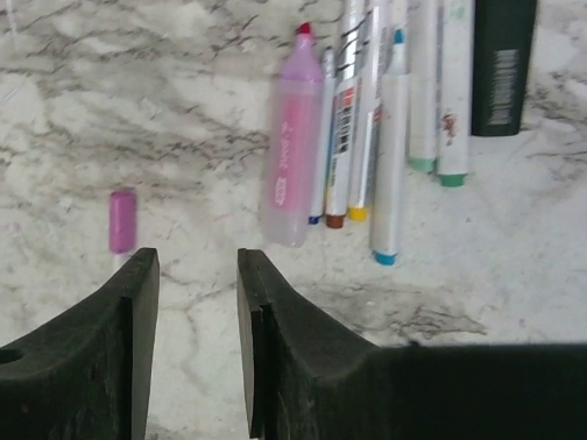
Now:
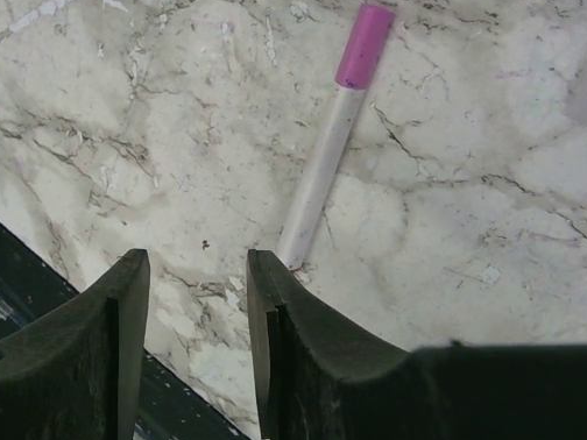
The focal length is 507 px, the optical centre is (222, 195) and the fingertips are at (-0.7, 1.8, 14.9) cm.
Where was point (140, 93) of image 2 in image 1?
out of view
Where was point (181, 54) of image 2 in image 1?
out of view
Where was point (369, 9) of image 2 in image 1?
[118, 194]
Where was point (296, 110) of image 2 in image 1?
[88, 274]
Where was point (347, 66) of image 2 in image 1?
[115, 235]
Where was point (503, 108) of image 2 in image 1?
[226, 238]
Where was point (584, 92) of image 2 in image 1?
[265, 218]
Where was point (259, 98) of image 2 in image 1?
[56, 272]
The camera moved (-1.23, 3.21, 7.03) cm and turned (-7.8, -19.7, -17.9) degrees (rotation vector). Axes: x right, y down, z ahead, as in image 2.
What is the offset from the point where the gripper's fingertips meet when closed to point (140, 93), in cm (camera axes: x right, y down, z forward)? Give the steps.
Match in image 1: out of view, so can't triangulate
Estimated depth ≈ 25.5 cm
Right of the camera = (x - centre x) * depth / focal length = (140 - 222) * 25.5 / 507 = -4.1 cm
Down from the camera = (y - centre y) * depth / focal length = (93 - 195) * 25.5 / 507 = -5.1 cm
Offset = (right, down, depth) - fingertips = (-4.1, -5.1, 25.5) - (-0.7, 1.8, 14.9) = (-3.4, -6.9, 10.6) cm
Between the fingers? no
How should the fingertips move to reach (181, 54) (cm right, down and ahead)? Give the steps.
Match in image 1: out of view, so can't triangulate
Estimated depth ≈ 23.7 cm
Right of the camera = (x - centre x) * depth / focal length = (181 - 222) * 23.7 / 507 = -1.9 cm
Down from the camera = (y - centre y) * depth / focal length = (54 - 195) * 23.7 / 507 = -6.6 cm
Offset = (right, down, depth) - fingertips = (-1.9, -6.6, 23.7) - (-0.7, 1.8, 14.9) = (-1.2, -8.4, 8.8) cm
Between the fingers? no
